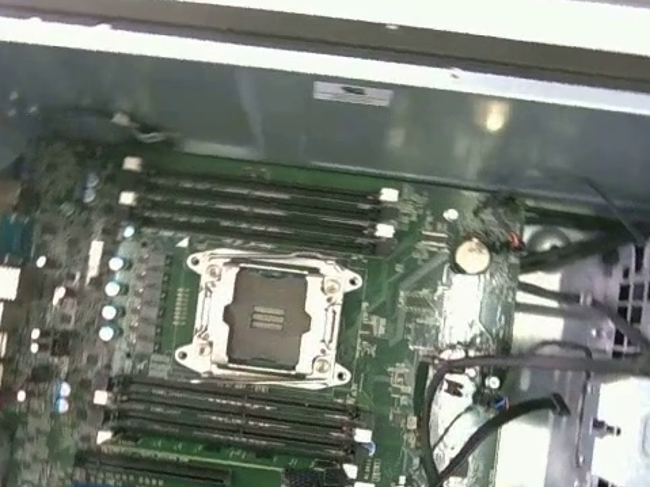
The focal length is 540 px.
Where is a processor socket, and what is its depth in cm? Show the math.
Pixel: (269, 308)
Edges: (196, 309), (338, 326)
Size in the image = sqrt((338 - 196)^2 + (326 - 309)^2) = 143 px
Actual size ≈ 8.3 cm
Distance from the camera = focal length * actual size / size in the image = 540 * 8.3 / 143 = 31.3 cm
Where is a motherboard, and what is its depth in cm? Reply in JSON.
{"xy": [230, 326], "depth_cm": 31.2}
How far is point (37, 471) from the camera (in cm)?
31.6
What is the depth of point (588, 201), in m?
0.31
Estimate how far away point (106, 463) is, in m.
0.31
